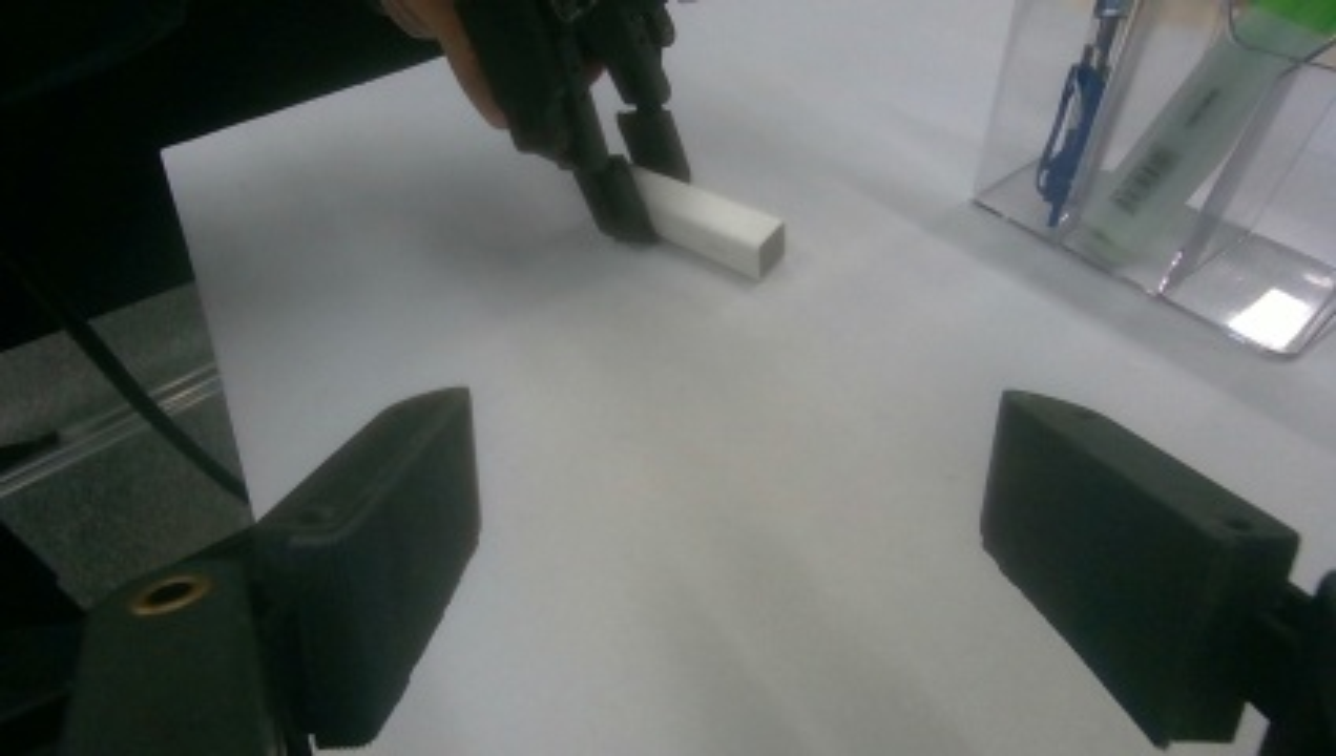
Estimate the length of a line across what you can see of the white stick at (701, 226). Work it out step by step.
Real size ~ 2.4 cm
Edges: (691, 251), (715, 196)
Size in the image = sqrt((715 - 691)**2 + (251 - 196)**2) = 60 px
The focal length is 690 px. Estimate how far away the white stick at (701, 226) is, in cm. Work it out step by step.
Distance = focal length * real size / size in the image = 690 * 2.4 / 60 = 27.6 cm
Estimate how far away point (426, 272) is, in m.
0.304
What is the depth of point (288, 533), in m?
0.062
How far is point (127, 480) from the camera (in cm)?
114.1
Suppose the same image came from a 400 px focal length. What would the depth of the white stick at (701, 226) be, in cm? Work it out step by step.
Distance = focal length * real size / size in the image = 400 * 2.4 / 60 = 16.0 cm
